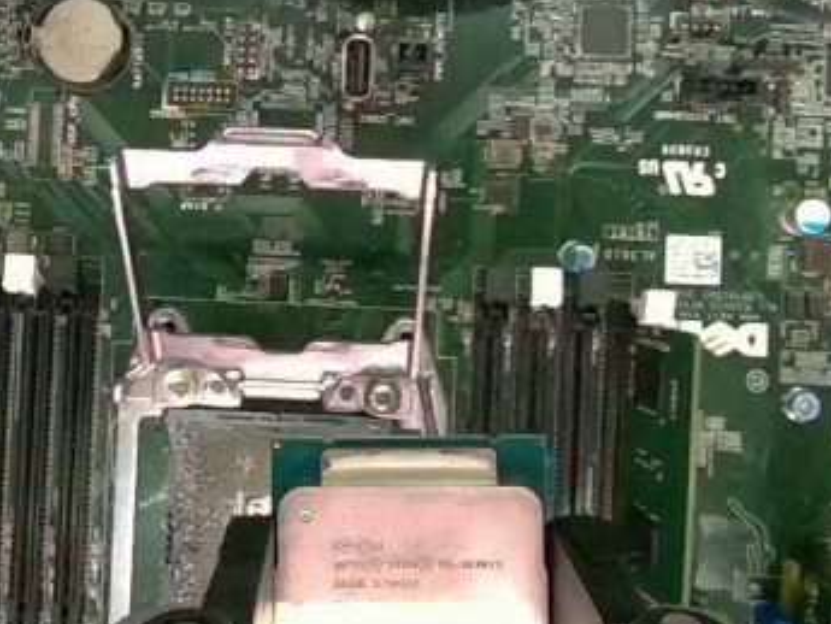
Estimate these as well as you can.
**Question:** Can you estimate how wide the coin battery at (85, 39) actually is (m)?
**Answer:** 0.023 meters.

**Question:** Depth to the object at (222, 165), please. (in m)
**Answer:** 0.222 meters.

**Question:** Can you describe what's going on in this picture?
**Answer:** A gripper with dark fingers is holding an Intel Xeon processor above a green Dell motherboard. The processor is near its socket, which has memory slots on both sides. A round coin battery and many small electronic parts are also visible on the board.

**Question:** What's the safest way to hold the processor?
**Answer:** By its edges, without touching the contacts.

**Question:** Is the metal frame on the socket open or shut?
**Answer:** The metal frame is open, swung up away from the socket.

